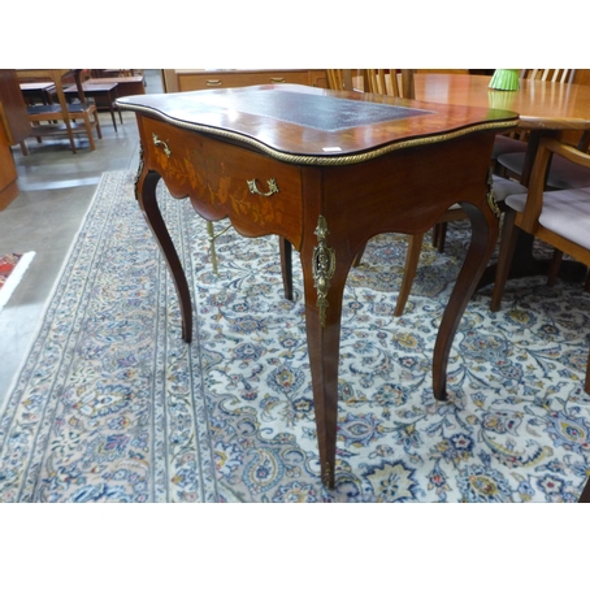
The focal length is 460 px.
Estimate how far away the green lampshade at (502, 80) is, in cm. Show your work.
Opposite edges: (489, 84), (519, 84)
Physical size ≈ 13.4 cm
Size in pixels = 519 - 489 = 30 px
Distance from the camera = focal length · physical size / size in pixels = 460 · 13.4 / 30 = 205.5 cm
